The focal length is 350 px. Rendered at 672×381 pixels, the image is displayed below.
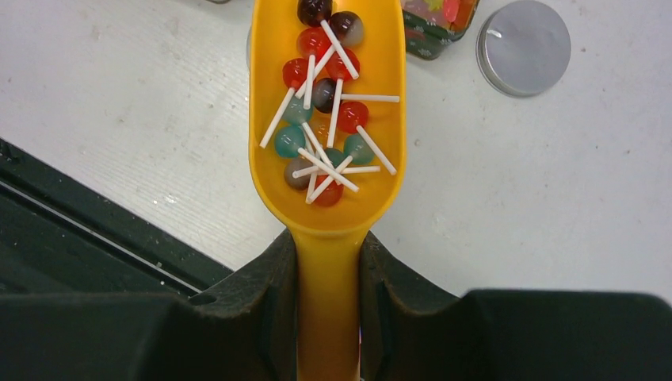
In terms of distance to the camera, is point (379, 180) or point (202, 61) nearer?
point (379, 180)

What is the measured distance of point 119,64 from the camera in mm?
272

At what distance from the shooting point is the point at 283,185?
133mm

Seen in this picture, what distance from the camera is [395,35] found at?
0.430 ft

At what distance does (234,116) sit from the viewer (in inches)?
11.15

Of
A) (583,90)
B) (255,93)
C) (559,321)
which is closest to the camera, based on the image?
(559,321)

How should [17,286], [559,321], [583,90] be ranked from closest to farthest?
[559,321], [17,286], [583,90]

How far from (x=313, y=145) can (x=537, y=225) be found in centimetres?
27.1

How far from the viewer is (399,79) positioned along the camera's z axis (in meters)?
0.13

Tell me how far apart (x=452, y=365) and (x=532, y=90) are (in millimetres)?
331

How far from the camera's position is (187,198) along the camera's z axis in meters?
0.28

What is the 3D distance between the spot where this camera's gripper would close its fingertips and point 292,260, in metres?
0.04

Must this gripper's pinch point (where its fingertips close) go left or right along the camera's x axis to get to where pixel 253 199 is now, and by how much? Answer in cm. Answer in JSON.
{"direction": "left", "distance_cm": 6.3}

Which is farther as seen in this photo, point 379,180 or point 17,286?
point 17,286

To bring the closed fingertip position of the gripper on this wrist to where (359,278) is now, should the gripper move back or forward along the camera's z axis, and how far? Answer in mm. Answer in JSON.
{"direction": "back", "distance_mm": 35}

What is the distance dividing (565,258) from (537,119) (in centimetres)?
13.2

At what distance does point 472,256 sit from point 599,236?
0.13 metres

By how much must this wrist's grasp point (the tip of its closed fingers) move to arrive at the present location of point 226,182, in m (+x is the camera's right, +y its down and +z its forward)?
(-0.085, -0.025, 0.134)

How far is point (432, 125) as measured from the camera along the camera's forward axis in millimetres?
303

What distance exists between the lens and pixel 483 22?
307 millimetres

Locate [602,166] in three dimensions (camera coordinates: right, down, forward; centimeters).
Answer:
(25.6, -2.3, 32.3)

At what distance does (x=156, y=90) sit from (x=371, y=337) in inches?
10.71

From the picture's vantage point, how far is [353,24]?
13.7cm

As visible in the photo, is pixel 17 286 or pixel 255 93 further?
pixel 17 286

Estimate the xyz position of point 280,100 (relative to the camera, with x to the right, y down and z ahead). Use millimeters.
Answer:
(-21, -37, 140)

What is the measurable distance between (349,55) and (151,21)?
0.725 feet

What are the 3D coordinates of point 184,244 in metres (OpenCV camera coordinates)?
(-0.122, 0.044, 0.281)
